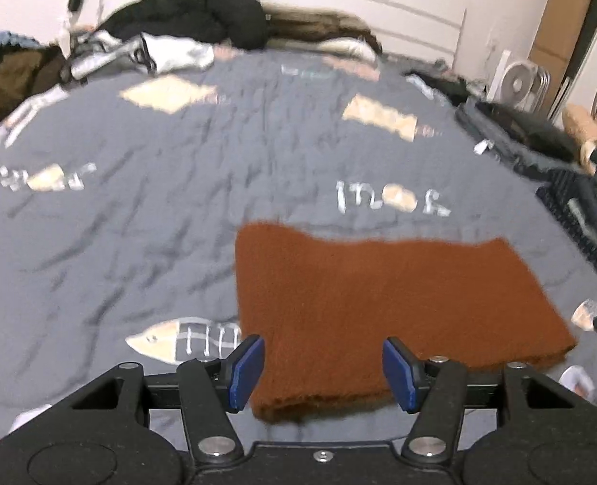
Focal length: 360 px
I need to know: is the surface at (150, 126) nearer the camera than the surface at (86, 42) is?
Yes.
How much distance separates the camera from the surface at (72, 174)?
About 44.3cm.
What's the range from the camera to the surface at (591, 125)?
About 108.3cm.
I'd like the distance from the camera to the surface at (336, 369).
About 27.1cm.
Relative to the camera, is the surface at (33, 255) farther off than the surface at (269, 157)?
No.
